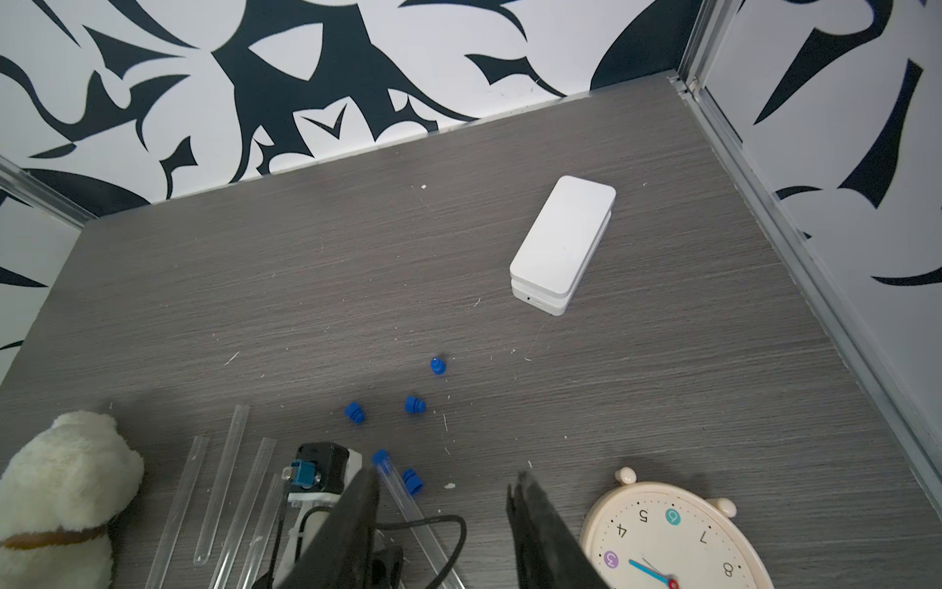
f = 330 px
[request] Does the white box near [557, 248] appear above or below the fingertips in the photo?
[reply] above
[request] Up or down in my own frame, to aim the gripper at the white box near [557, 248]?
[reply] down
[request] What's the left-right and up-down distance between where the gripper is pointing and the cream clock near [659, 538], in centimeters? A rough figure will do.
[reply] 16 centimetres to the right and 18 centimetres down
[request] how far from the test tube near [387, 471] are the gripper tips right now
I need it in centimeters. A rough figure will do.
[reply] 29 centimetres
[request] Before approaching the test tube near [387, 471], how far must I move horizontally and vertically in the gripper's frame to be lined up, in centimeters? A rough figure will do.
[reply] 7 centimetres to the left and 22 centimetres down
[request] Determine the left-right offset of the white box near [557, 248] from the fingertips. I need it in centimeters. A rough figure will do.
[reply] 11 centimetres to the right
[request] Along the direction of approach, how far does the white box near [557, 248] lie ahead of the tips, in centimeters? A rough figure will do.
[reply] 28 centimetres
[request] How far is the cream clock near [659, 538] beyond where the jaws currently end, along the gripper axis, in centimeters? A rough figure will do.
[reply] 9 centimetres
